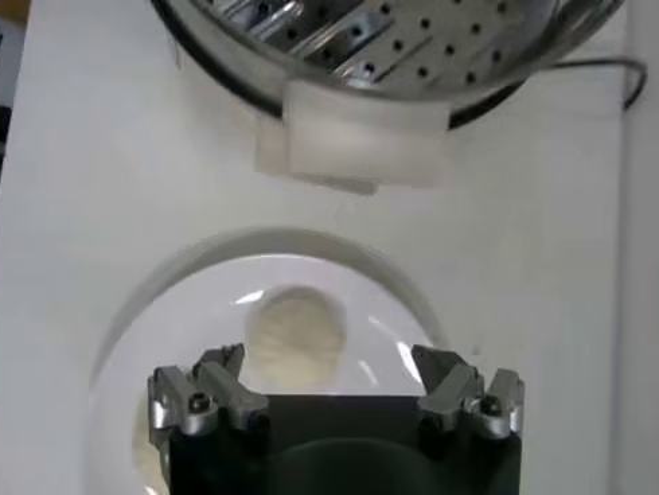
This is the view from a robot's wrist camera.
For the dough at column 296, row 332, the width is 85mm.
